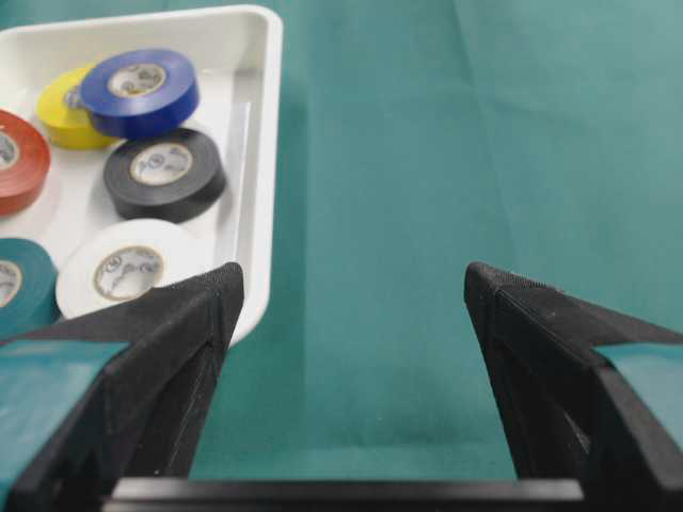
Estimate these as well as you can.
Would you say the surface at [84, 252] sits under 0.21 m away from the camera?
no
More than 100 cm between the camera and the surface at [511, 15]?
no
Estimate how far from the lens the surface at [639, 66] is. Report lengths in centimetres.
The camera is 47.0 cm from the surface at [639, 66].
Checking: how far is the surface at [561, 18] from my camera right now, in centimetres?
Roughly 51.7 cm.
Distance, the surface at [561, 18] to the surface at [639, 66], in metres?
Somewhere around 0.078 m.
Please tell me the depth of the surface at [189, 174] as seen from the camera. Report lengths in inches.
Its depth is about 15.9 in.
